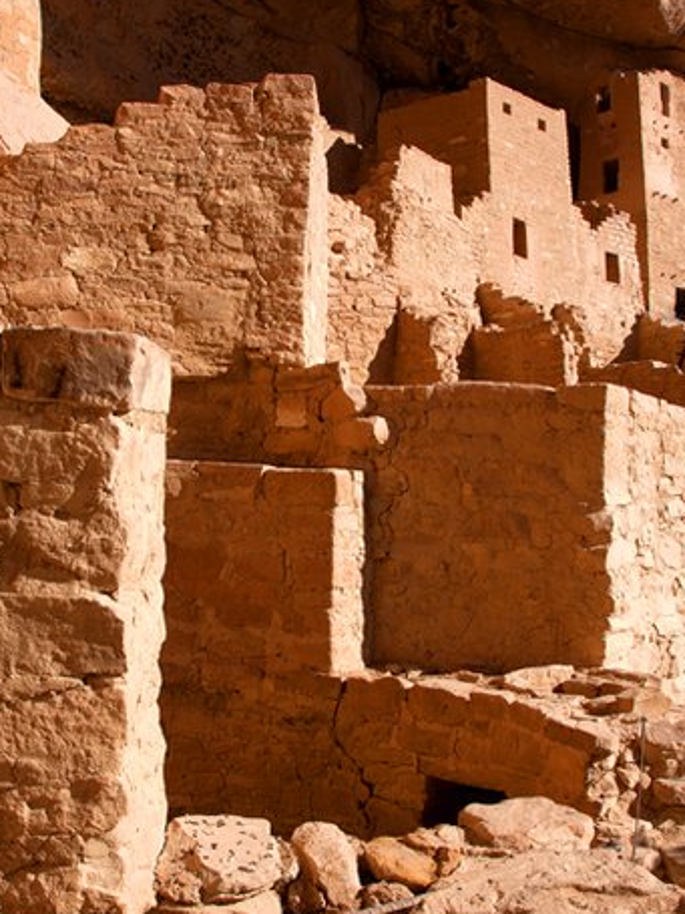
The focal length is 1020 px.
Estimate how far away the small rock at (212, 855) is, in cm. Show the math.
Endpoints: (156, 867), (284, 866)
Real span ≈ 37.2 cm
Apparent span = √((284 − 156)² + (867 − 866)²) = 128 px
Depth = focal length × real span / apparent span = 1020 × 37.2 / 128 = 296.4 cm
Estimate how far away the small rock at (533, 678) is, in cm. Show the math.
Endpoints: (500, 682), (575, 674)
Real span ≈ 35.8 cm
Apparent span = √((575 − 500)² + (682 − 674)²) = 75 px
Depth = focal length × real span / apparent span = 1020 × 35.8 / 75 = 486.9 cm
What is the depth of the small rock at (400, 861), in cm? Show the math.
Endpoints: (361, 852), (439, 875)
Real span ≈ 26.1 cm
Apparent span = √((439 − 361)² + (875 − 852)²) = 81 px
Depth = focal length × real span / apparent span = 1020 × 26.1 / 81 = 328.7 cm
